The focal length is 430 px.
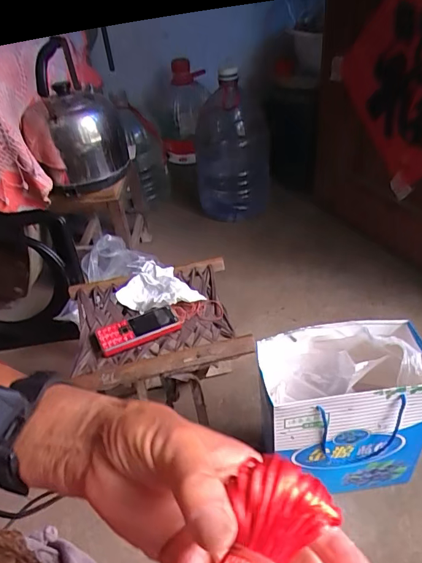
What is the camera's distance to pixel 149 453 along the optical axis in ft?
0.712

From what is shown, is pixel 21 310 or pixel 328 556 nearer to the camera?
pixel 328 556

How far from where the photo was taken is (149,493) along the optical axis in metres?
0.225

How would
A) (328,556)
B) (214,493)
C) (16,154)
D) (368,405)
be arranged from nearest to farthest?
(214,493), (328,556), (368,405), (16,154)

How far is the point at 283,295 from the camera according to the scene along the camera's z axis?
122.2cm

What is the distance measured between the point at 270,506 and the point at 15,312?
125.1 centimetres

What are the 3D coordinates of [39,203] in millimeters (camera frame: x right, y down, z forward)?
(-393, -179, 988)

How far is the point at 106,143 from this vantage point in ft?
3.318

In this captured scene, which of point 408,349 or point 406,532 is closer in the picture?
point 408,349

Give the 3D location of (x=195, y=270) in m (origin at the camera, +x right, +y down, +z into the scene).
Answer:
(-0.028, -0.021, 0.782)

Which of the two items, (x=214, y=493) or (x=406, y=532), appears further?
(x=406, y=532)

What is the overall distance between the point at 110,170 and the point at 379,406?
80.0cm

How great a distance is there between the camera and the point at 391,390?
56.5cm

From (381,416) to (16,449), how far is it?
1.631 feet

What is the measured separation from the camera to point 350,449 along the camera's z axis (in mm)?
648

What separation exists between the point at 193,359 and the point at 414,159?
2.513ft

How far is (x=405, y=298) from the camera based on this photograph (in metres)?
1.119

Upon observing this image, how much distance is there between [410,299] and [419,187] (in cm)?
28.3

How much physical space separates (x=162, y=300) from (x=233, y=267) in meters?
0.683

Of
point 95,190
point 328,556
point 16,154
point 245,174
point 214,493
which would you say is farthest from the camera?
point 245,174

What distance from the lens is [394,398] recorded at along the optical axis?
576 mm

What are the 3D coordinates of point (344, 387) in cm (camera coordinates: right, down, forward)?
(18.1, 14.4, 58.3)

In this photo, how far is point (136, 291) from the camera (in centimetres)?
74.6
